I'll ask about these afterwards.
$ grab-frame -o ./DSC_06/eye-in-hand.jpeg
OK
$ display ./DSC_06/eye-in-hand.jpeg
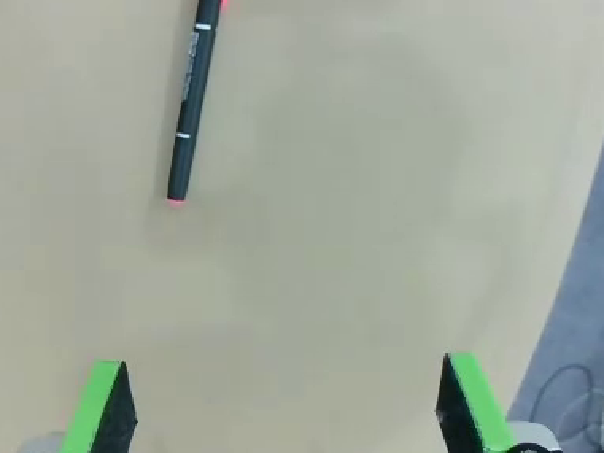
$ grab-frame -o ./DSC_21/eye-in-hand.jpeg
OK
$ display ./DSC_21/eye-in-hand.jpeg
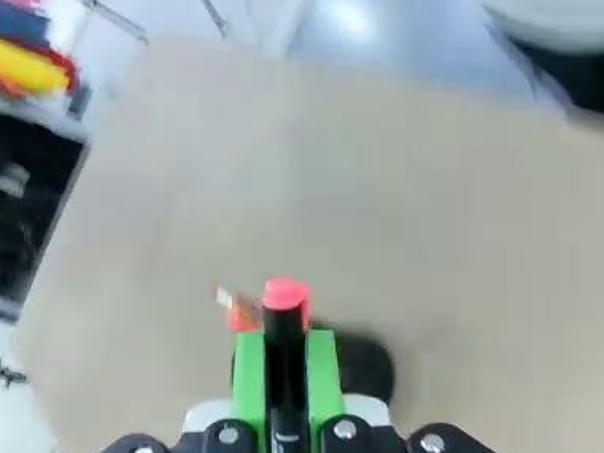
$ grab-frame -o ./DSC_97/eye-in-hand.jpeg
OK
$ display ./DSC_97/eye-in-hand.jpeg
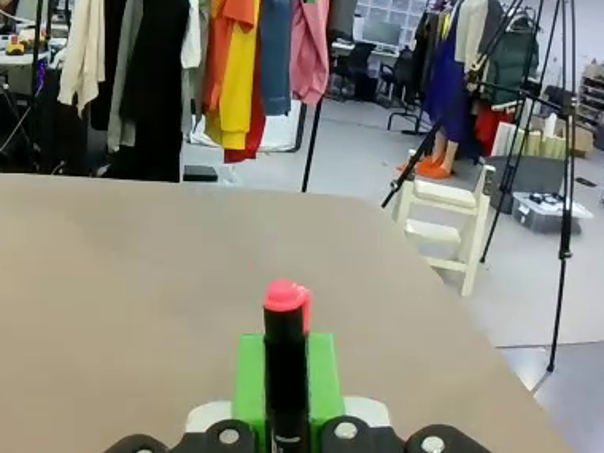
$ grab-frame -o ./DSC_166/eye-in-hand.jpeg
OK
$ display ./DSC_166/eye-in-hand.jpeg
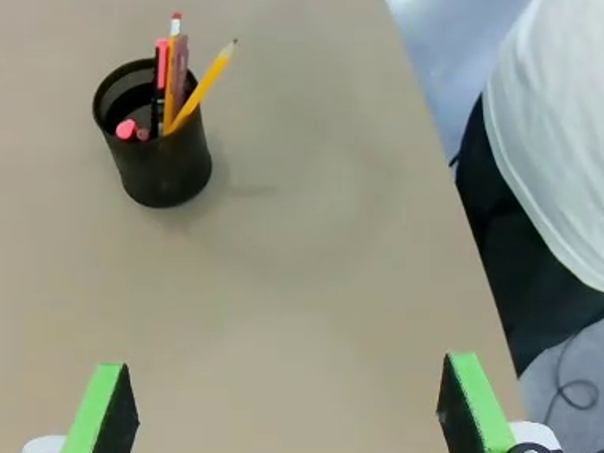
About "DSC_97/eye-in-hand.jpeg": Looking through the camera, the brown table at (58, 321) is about 0.475 m away.
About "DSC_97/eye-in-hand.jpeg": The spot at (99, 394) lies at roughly 0.402 m from the camera.
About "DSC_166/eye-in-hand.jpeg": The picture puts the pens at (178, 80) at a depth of 0.428 m.
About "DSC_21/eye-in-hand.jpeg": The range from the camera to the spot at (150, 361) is 0.654 m.
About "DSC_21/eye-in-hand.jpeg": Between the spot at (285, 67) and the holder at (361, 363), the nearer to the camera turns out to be the holder at (361, 363).
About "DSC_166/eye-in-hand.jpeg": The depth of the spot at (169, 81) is 0.423 m.
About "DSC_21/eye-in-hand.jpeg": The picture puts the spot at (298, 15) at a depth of 2.232 m.
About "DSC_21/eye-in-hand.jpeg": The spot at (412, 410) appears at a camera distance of 0.422 m.
